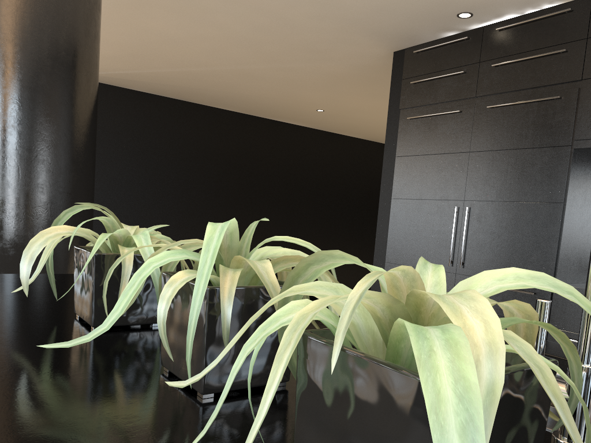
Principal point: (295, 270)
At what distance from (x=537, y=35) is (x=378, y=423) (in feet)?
11.8

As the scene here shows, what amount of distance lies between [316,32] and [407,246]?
180 centimetres

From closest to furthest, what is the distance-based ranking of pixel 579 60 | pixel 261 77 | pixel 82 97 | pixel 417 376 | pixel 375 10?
pixel 417 376 < pixel 82 97 < pixel 579 60 < pixel 375 10 < pixel 261 77

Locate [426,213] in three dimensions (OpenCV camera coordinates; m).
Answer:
(1.00, -0.43, 3.91)

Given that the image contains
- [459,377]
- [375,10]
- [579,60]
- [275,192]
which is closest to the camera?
[459,377]

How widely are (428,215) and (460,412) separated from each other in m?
3.80

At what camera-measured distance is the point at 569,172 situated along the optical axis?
306cm

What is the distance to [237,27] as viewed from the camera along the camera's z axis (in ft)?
13.0

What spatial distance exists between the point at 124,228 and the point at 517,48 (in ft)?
10.5

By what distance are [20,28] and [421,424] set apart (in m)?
2.66

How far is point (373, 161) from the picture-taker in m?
8.92

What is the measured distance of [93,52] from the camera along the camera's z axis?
2.73 metres

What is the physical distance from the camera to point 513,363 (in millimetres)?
423

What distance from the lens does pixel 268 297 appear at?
2.26 feet

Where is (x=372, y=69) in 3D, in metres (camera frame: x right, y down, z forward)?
(0.72, -1.87, 4.75)

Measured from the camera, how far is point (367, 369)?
0.36 metres

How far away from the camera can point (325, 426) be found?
405 millimetres

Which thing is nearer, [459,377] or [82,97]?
[459,377]

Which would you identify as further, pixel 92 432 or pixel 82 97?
pixel 82 97

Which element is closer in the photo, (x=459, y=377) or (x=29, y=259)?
(x=459, y=377)

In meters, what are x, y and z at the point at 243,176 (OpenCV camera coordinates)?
(-0.76, -1.37, 7.45)

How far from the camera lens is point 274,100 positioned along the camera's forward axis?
6334 mm

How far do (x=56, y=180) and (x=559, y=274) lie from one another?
2920mm
